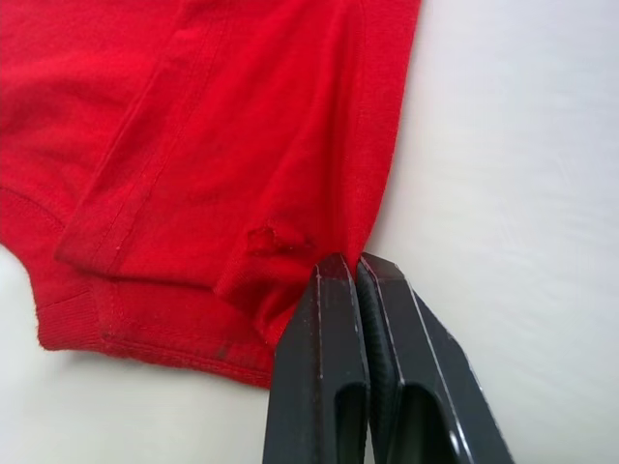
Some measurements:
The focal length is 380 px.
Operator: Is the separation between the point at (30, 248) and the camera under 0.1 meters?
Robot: No
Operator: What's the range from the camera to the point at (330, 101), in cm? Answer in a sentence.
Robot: From the viewpoint of this photo, the point at (330, 101) is 11.4 centimeters away.
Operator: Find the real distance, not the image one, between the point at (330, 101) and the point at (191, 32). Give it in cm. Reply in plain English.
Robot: Straight-line distance, the point at (330, 101) to the point at (191, 32): 7.5 centimeters.
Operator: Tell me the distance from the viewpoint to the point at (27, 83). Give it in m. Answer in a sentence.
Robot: Looking through the camera, the point at (27, 83) is about 0.164 meters away.
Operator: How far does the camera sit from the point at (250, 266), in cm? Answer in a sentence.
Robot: The range from the camera to the point at (250, 266) is 9.4 centimeters.
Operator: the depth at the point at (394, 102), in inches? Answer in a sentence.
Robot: The distance between the lens and the point at (394, 102) is 4.2 inches.
